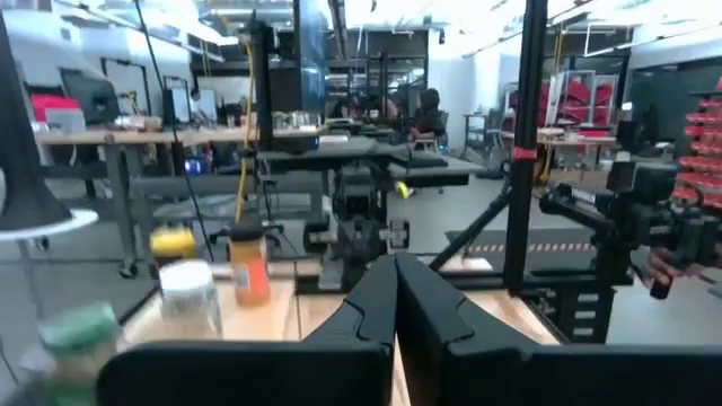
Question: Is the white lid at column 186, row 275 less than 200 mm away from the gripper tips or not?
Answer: No

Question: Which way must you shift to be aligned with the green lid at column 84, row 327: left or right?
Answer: With the gripper as reference, the green lid at column 84, row 327 sits to the left.

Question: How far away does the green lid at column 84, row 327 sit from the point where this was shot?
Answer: The green lid at column 84, row 327 sits 282 mm from the camera.

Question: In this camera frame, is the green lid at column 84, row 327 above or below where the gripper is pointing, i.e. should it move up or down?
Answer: Per the wrist feed, pointing the jaws at the green lid at column 84, row 327 needs a move down.

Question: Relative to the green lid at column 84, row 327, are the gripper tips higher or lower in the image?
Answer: The gripper tips are higher in the image.

